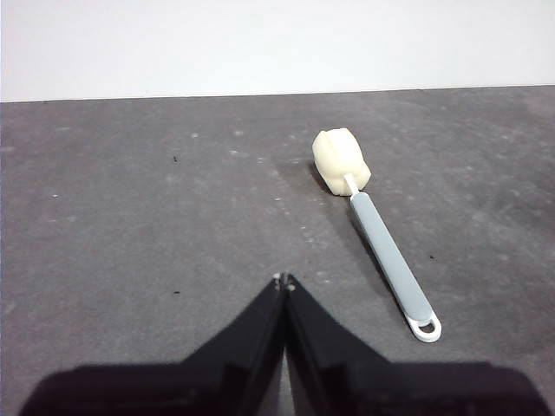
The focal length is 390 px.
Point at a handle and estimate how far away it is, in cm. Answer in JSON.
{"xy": [419, 314], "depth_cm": 27.8}
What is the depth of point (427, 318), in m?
0.277
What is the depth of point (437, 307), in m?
0.297
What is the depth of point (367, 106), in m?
0.727
